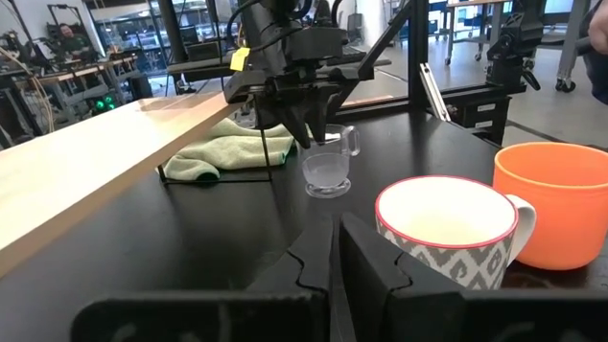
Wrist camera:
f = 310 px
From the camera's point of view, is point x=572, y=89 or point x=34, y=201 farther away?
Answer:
Point x=572, y=89 is further.
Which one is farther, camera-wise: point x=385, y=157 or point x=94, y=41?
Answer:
It would be point x=94, y=41.
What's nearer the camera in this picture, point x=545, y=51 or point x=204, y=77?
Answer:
It's point x=204, y=77.
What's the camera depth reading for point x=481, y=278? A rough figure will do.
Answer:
Around 17 cm.
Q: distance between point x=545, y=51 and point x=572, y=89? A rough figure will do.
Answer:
Roughly 82 cm.
